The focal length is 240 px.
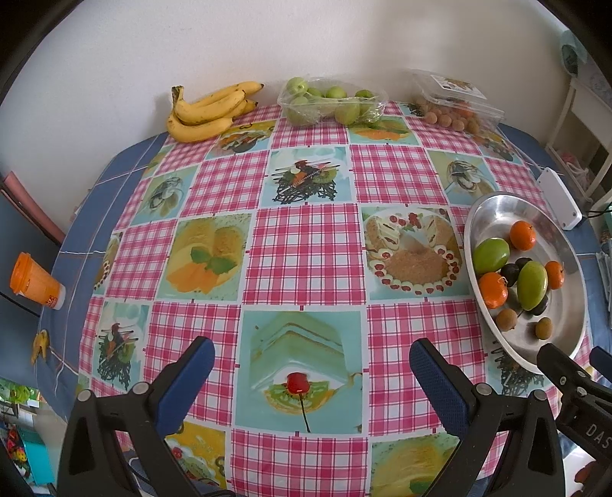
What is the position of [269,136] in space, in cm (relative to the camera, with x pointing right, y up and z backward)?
(-7.0, 22.9, -35.6)

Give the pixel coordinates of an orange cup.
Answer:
[34,281]

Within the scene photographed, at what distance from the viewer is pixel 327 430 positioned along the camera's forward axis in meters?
0.167

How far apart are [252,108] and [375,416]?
0.561 metres

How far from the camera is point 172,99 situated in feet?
1.158

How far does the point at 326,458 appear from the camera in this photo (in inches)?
6.06

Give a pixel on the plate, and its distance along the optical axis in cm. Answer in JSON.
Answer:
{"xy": [493, 213], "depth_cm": 23.1}

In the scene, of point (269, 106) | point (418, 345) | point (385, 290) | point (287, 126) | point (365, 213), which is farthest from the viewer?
point (269, 106)

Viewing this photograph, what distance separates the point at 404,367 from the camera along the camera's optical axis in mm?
185

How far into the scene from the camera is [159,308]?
0.235 meters

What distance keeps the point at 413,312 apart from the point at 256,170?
28.0 centimetres

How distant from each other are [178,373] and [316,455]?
0.518ft

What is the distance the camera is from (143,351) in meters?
0.213

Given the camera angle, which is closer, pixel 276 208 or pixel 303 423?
pixel 303 423

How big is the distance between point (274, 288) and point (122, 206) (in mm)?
378

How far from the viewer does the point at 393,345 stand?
7.70 inches

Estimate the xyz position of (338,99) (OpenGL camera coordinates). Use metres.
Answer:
(0.047, 0.275, -0.306)

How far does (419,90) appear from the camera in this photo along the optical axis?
29.8 centimetres

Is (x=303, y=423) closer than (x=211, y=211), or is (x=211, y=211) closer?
(x=303, y=423)
